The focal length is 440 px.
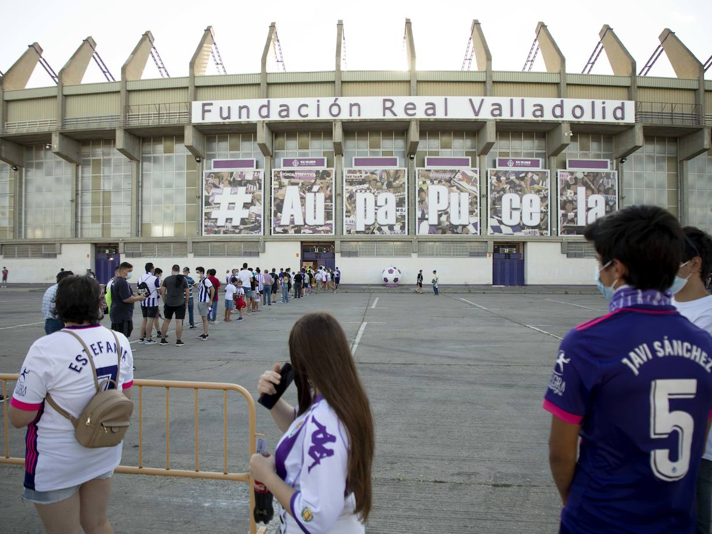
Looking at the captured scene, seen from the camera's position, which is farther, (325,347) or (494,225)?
(494,225)

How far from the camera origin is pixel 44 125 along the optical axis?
33980 millimetres

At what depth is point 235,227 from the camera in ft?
111

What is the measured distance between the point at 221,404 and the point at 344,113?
29625mm

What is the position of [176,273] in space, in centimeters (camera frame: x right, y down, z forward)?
(-446, 15, 1065)

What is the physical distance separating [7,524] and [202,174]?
110 ft

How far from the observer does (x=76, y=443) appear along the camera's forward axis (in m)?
2.11

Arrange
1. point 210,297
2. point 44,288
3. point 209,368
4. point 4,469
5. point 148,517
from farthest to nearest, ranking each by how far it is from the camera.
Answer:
point 44,288, point 210,297, point 209,368, point 4,469, point 148,517

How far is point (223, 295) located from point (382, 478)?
2597 centimetres

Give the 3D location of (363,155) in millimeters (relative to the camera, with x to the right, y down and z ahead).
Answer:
(555, -8792, 34360)

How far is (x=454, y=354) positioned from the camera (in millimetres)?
8834

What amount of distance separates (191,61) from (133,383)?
36212 mm

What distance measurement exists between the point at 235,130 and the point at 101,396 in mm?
34466

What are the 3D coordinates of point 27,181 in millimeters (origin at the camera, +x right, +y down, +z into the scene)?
(-27504, -7192, 35384)

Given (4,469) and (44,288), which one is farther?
(44,288)

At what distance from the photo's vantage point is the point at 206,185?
33.5m

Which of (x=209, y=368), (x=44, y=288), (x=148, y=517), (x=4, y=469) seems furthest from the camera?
(x=44, y=288)

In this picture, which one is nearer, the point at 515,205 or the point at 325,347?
the point at 325,347

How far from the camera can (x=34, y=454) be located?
2090 millimetres

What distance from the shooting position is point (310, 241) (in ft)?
111

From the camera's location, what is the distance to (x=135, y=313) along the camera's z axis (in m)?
16.9

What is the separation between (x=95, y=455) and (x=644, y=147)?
4253 cm

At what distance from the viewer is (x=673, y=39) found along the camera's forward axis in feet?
118
